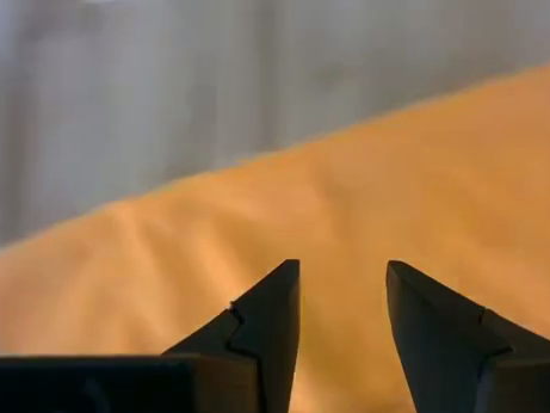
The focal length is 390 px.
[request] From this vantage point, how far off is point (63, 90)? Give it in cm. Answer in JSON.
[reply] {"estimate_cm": 26}
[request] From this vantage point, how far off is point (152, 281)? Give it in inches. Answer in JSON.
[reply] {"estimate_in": 9}
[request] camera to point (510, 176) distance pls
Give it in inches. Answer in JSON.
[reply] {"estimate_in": 8}
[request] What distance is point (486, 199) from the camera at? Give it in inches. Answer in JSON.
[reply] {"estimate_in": 8}
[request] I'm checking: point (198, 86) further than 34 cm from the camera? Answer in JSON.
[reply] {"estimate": false}
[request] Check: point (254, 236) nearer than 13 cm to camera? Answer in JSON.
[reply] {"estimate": false}
